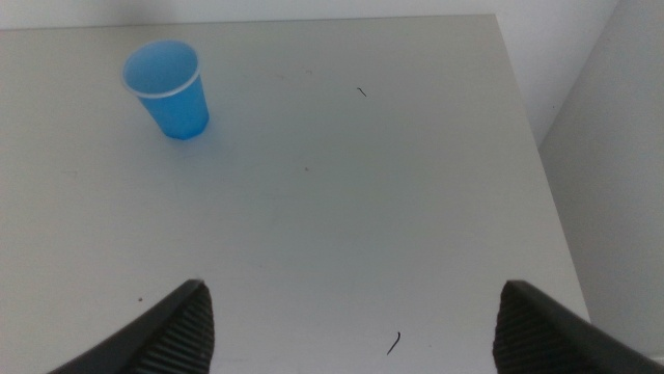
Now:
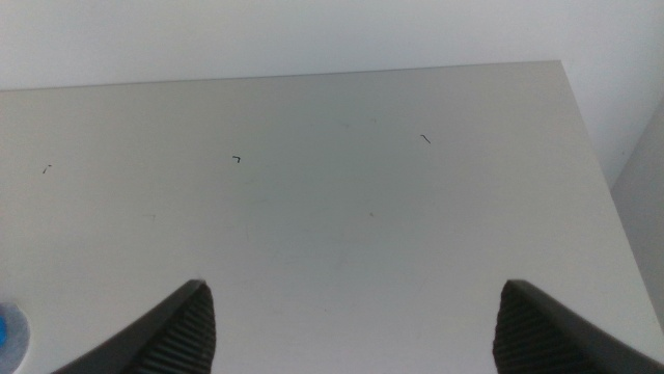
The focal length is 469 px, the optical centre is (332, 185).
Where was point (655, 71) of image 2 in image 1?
[585, 26]
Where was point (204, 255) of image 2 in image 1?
[131, 215]
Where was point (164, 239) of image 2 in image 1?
[86, 199]
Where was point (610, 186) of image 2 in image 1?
[539, 139]
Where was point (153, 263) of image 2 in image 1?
[74, 225]
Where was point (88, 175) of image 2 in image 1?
out of view
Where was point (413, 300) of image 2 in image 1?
[345, 256]
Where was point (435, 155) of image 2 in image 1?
[370, 110]
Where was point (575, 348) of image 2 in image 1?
on the gripper
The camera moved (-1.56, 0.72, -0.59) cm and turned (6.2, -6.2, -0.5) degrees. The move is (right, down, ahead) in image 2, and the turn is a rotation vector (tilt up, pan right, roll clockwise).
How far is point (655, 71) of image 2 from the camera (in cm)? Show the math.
In image 1: (585, 26)
Lens distortion: small
Corrected for the turn = (585, 26) rotated by (-6.2, 6.2, 0.5) degrees = (647, 75)
Parallax in x = 647 - 655 = -8 px, too small to triangulate
Depth by eye ~ 60.2 cm
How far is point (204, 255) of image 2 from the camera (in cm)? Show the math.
In image 1: (131, 215)
Lens distortion: small
Corrected for the turn = (131, 215) rotated by (-6.2, 6.2, 0.5) degrees = (186, 263)
Parallax in x = 186 - 204 = -18 px
Pixels from centre = 186 - 332 = -146 px
Depth = (focal length * move right - pixels from centre * move ahead) / parallax = (469 * (-1.56) - (-146) * (-0.59)) / (-18) = (-731.64 - 86.14) / (-18) = -817.78 / (-18) = 45.4 cm
